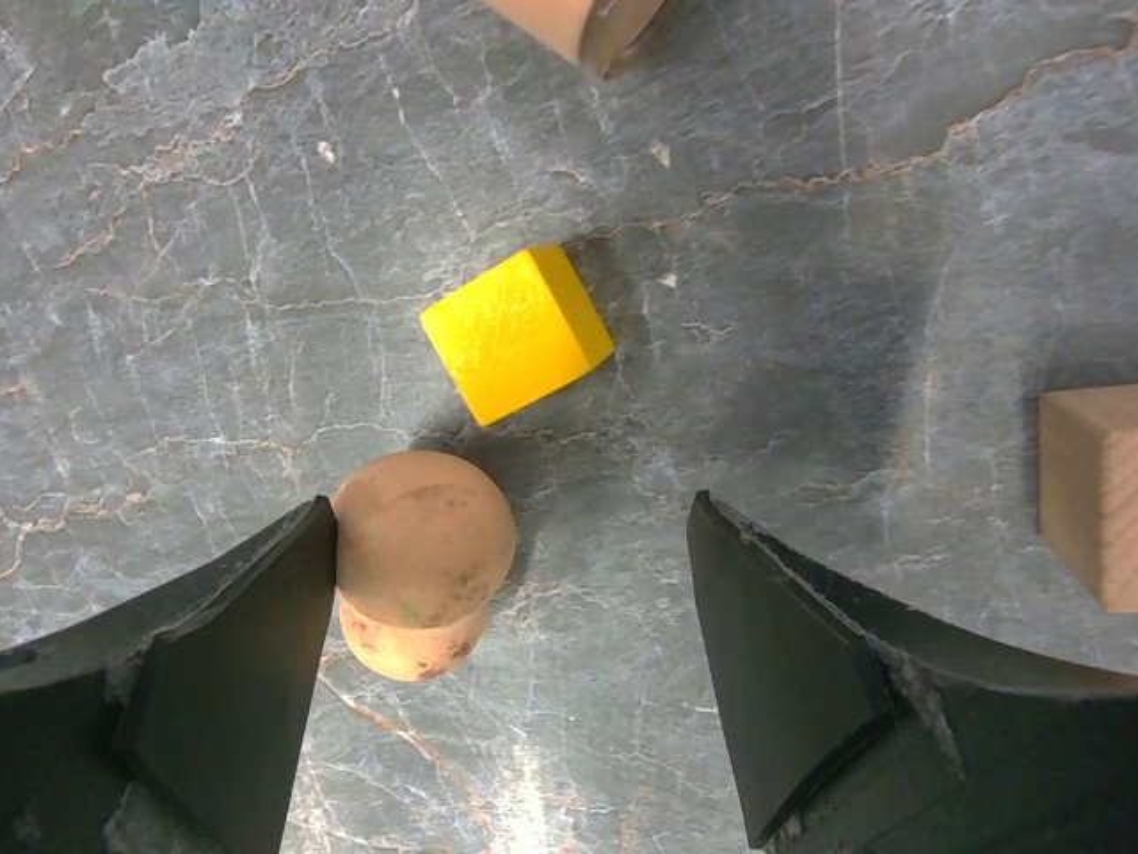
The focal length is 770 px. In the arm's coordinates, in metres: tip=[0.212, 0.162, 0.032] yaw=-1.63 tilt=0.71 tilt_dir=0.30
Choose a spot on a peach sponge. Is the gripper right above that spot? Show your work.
Peach sponge: pixel (424, 555)
Spot straight below the gripper: (546, 479)
Gap right in the picture ≈ -0.016 m
Gap up in the picture ≈ -0.007 m
Picture right, in the arm's axes = (cos(yaw), sin(yaw)) = (cos(-1.63), sin(-1.63)) = (-0.059, -0.998)
Picture up, in the arm's axes = (-sin(yaw), cos(yaw)) = (0.998, -0.059)
Move = gap right * picture right + gap up * picture up = -0.016 * (-0.059, -0.998) + (-0.007) * (0.998, -0.059) = (-0.006, 0.016) m
Goal = tip + move = (0.212, 0.162) + (-0.006, 0.016) = (0.206, 0.178) m
Distance to move = sqrt((-0.006)^2 + 0.016^2) = 0.017 m
Lined up (within 0.02 m)? 0.017 < 0.02, so yes
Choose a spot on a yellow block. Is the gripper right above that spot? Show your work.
Yellow block: pixel (520, 333)
Spot straight below the gripper: (546, 479)
Gap right in the picture ≈ 0.002 m
Gap up in the picture ≈ 0.035 m
Picture right, in the arm's axes = (cos(yaw), sin(yaw)) = (cos(-1.63), sin(-1.63)) = (-0.059, -0.998)
Picture up, in the arm's axes = (-sin(yaw), cos(yaw)) = (0.998, -0.059)
Move = gap right * picture right + gap up * picture up = 0.002 * (-0.059, -0.998) + 0.035 * (0.998, -0.059) = (0.035, -0.004) m
Goal = tip + move = (0.212, 0.162) + (0.035, -0.004) = (0.247, 0.158) m
Distance to move = sqrt(0.035^2 + (-0.004)^2) = 0.035 m
Lined up (within 0.02 m)? 0.035 >= 0.02, so no
